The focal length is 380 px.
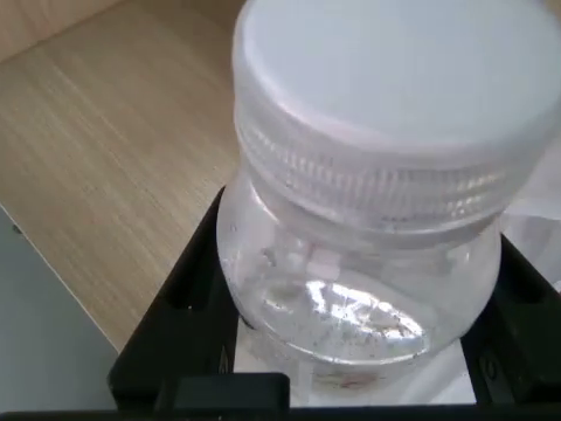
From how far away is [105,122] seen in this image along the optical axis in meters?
0.418

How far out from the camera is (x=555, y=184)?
0.233 metres

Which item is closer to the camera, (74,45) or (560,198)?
(560,198)

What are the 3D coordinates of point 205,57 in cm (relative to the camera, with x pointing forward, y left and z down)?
(45.1, 8.7, -17.8)

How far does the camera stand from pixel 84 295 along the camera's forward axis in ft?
1.145

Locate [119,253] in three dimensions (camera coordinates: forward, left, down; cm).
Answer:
(36.3, 14.8, 3.9)

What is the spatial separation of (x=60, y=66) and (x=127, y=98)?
0.094 metres

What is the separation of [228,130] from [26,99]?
22.4cm

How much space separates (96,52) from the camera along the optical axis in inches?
17.93

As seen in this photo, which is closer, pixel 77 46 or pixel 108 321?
pixel 108 321

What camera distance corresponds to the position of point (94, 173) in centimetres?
39.5

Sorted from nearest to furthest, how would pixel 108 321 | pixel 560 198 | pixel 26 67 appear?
pixel 560 198
pixel 108 321
pixel 26 67

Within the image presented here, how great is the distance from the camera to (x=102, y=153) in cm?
40.3

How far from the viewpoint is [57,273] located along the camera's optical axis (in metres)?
0.358

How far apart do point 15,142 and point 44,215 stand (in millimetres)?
95

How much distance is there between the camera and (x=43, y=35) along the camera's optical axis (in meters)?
0.461

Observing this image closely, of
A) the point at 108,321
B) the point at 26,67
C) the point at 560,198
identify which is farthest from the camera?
the point at 26,67

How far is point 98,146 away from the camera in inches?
16.00

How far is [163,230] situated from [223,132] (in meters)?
0.121

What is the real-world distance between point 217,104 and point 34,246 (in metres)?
0.227

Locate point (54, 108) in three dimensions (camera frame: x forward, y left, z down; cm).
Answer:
(42.6, 24.4, -11.1)

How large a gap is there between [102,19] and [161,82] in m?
0.127
